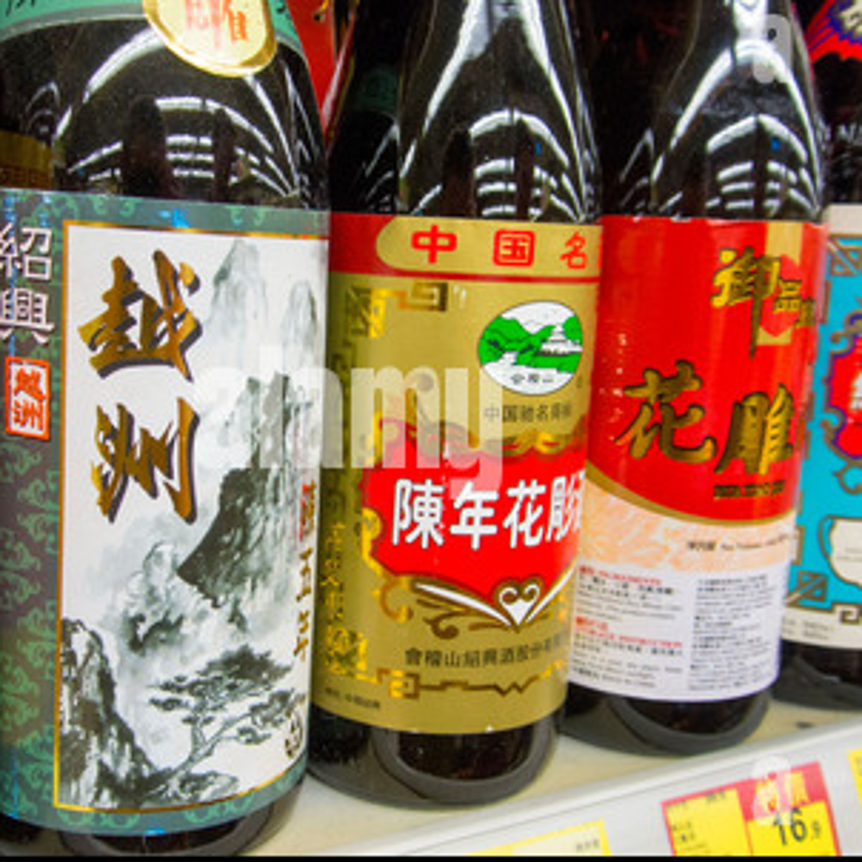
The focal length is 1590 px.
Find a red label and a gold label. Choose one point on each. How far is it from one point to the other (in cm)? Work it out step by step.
Red label: at (706, 363), depth ≈ 40.3 cm
Gold label: at (452, 472), depth ≈ 37.3 cm
Difference across the image ≈ 7.2 cm
Depth difference = 40.3 − 37.3 = 3.0 cm
Total distance = √(difference across the image² + depth difference²) = √(7.2² + 3.0²) = 7.8 cm
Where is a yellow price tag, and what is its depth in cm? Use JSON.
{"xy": [757, 817], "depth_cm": 41.9}
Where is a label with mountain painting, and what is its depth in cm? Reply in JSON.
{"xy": [149, 509], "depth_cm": 33.3}
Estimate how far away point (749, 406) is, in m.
0.407
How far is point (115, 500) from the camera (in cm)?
33.2
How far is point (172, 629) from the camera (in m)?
0.339
